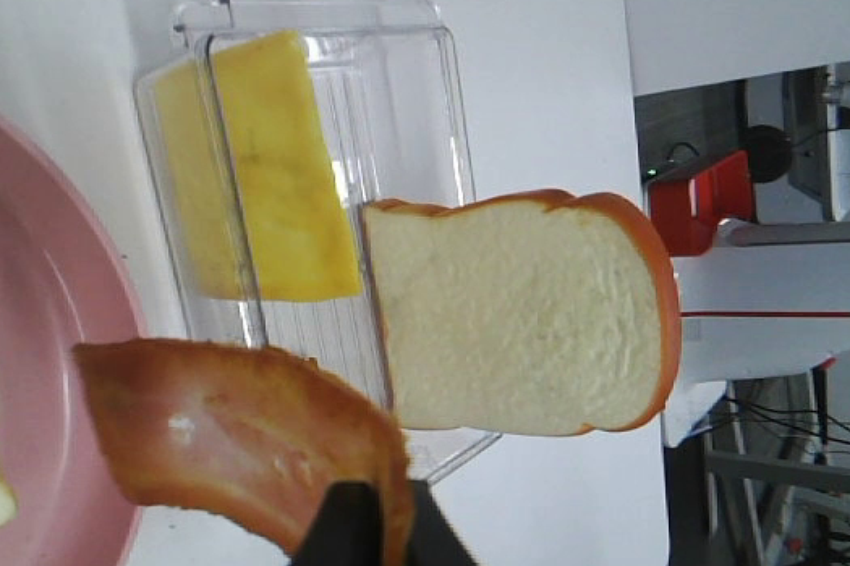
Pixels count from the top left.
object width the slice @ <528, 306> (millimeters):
130
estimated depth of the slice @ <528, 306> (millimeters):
325
